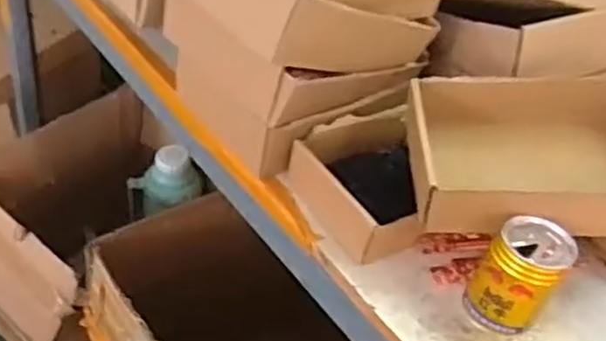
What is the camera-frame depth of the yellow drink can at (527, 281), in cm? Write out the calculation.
Edges: (553, 221), (481, 325)
Real size across the view ≈ 10.8 cm
Apparent size = sqrt((553 - 481)^2 + (325 - 221)^2) = 126 px
Focal length ≈ 680 px
Distance = focal length * real size / apparent size = 680 * 10.8 / 126 = 58.3 cm
